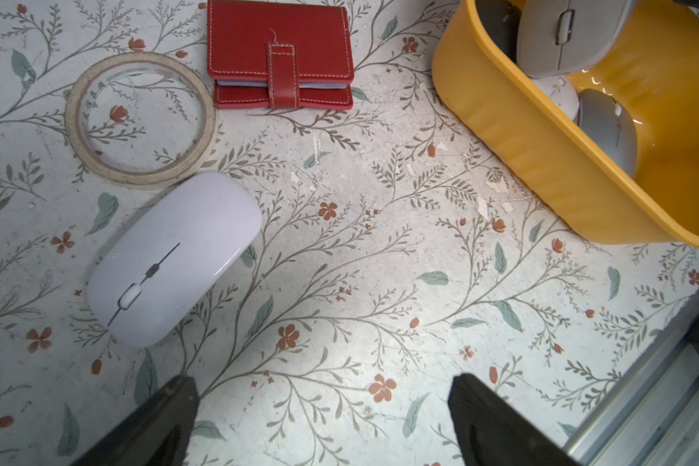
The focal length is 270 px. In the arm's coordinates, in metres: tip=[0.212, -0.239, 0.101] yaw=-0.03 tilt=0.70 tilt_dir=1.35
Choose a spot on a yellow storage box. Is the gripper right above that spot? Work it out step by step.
Yellow storage box: at (639, 66)
Where the gripper would land: (298, 344)
Gap right in the picture: about 0.293 m
Gap up in the picture: about 0.215 m
Picture right, in the arm's axes = (cos(yaw), sin(yaw)) = (cos(-0.03), sin(-0.03)) = (1.000, -0.030)
Picture up, in the arm's axes = (-sin(yaw), cos(yaw)) = (0.030, 1.000)
Move = gap right * picture right + gap up * picture up = 0.293 * (1.000, -0.030) + 0.215 * (0.030, 1.000) = (0.299, 0.206) m
New position = tip + move = (0.212, -0.239) + (0.299, 0.206) = (0.511, -0.033) m
Distance to move = sqrt(0.299^2 + 0.206^2) = 0.363 m
Lined up (within 0.02 m)? 0.363 >= 0.02, so no
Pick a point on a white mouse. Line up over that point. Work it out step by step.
White mouse: at (193, 234)
Where the gripper would land: (298, 344)
Gap right in the picture: about -0.066 m
Gap up in the picture: about 0.063 m
Picture right, in the arm's axes = (cos(yaw), sin(yaw)) = (cos(-0.03), sin(-0.03)) = (1.000, -0.030)
Picture up, in the arm's axes = (-sin(yaw), cos(yaw)) = (0.030, 1.000)
Move = gap right * picture right + gap up * picture up = -0.066 * (1.000, -0.030) + 0.063 * (0.030, 1.000) = (-0.064, 0.065) m
New position = tip + move = (0.212, -0.239) + (-0.064, 0.065) = (0.148, -0.174) m
Distance to move = sqrt((-0.064)^2 + 0.065^2) = 0.091 m
Already lined up (within 0.02 m)? 0.091 >= 0.02, so no
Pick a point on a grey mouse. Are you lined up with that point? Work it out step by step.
Grey mouse: at (604, 119)
Where the gripper would land: (298, 344)
Gap right in the picture: about 0.248 m
Gap up in the picture: about 0.164 m
Picture right, in the arm's axes = (cos(yaw), sin(yaw)) = (cos(-0.03), sin(-0.03)) = (1.000, -0.030)
Picture up, in the arm's axes = (-sin(yaw), cos(yaw)) = (0.030, 1.000)
Move = gap right * picture right + gap up * picture up = 0.248 * (1.000, -0.030) + 0.164 * (0.030, 1.000) = (0.253, 0.157) m
New position = tip + move = (0.212, -0.239) + (0.253, 0.157) = (0.465, -0.082) m
Distance to move = sqrt(0.253^2 + 0.157^2) = 0.298 m
Lined up (within 0.02 m)? 0.298 >= 0.02, so no
